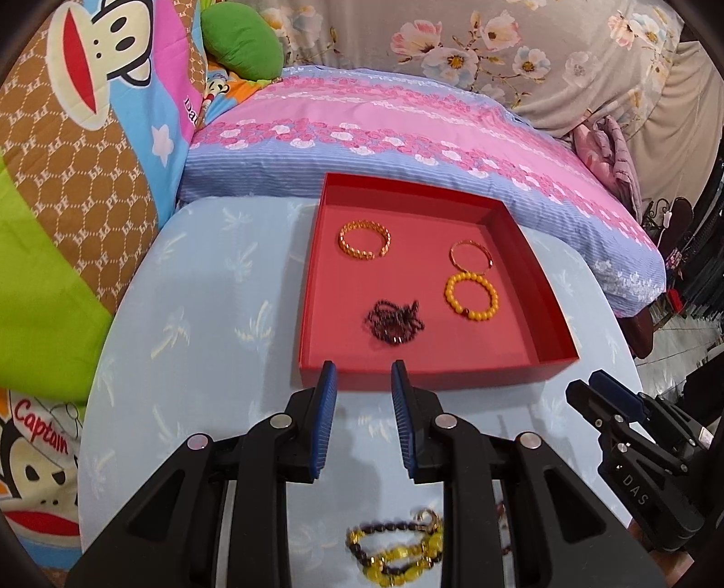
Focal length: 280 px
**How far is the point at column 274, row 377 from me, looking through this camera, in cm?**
20.9 cm

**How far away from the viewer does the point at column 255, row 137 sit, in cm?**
38.2 cm

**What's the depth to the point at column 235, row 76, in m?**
0.520 m

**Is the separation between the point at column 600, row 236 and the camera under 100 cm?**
Yep

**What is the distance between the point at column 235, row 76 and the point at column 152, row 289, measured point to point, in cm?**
64.7 cm

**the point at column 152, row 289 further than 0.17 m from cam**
Yep

